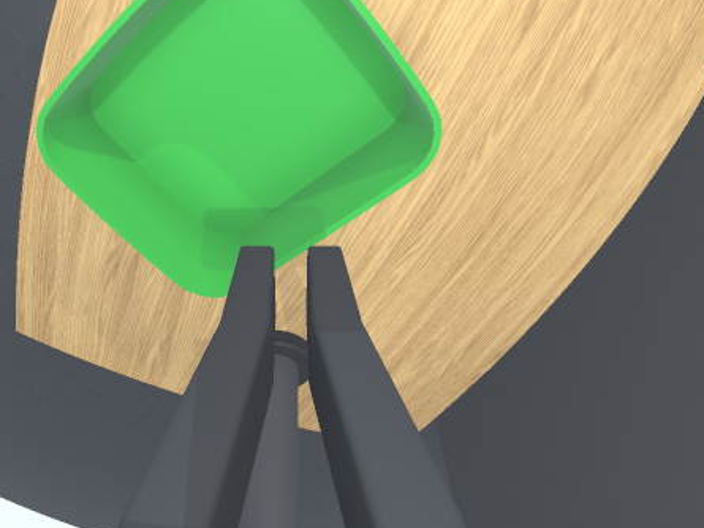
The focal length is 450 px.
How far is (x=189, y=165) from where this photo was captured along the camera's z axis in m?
0.35

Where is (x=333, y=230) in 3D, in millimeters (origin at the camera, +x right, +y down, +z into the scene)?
(-13, -23, 306)

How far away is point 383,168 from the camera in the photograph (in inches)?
12.26

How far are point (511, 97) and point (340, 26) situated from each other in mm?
155

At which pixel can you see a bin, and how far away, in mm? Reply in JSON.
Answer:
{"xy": [239, 108], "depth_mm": 325}

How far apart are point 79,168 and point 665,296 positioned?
2.008 feet

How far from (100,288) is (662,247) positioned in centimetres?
66.2

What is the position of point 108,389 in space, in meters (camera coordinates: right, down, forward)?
(-1.083, 0.600, 1.777)

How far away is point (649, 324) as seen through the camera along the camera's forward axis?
1.521 ft

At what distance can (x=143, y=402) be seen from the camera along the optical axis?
1.84 metres

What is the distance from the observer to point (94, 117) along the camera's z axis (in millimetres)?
311

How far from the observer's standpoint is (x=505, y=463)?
591mm

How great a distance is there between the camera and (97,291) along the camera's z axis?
0.43 meters

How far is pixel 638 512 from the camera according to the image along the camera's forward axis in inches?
14.90
